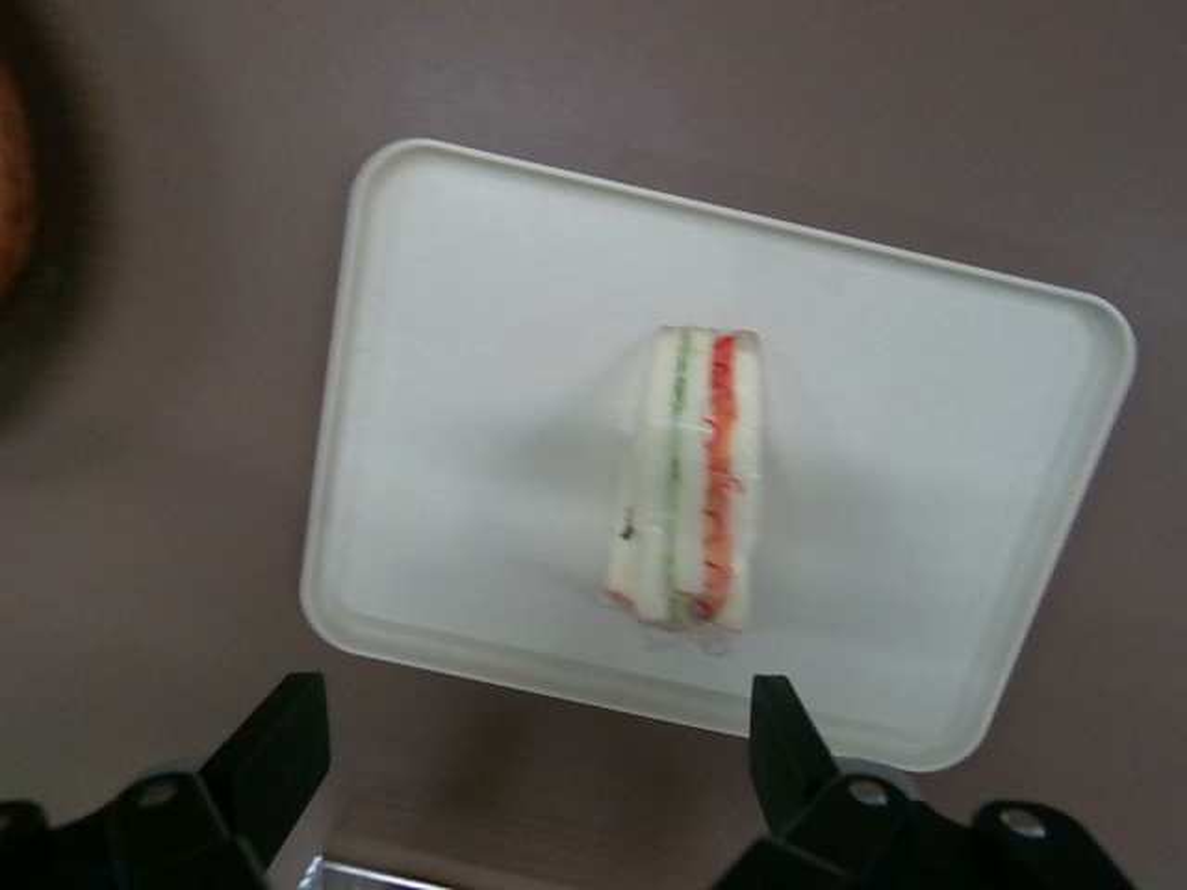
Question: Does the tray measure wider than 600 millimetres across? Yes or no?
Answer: no

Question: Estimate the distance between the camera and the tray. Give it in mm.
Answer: 361

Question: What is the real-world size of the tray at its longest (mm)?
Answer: 385

